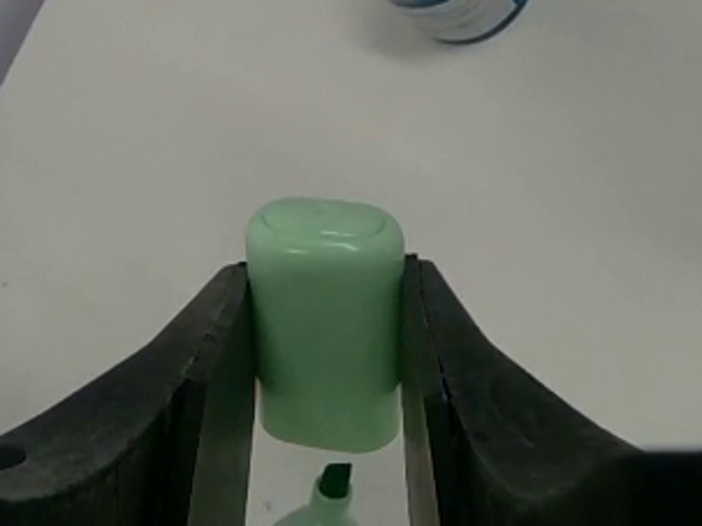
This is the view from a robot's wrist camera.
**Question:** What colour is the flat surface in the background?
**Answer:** Off-white

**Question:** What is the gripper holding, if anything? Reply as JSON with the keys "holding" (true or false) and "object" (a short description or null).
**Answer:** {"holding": true, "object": "smooth pale green object with rounded edges"}

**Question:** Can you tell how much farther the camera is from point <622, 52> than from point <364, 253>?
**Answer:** 23.7 centimetres.

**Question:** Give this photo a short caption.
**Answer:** Gripper holding a pale green object

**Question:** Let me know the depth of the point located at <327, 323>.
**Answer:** 13.8 centimetres.

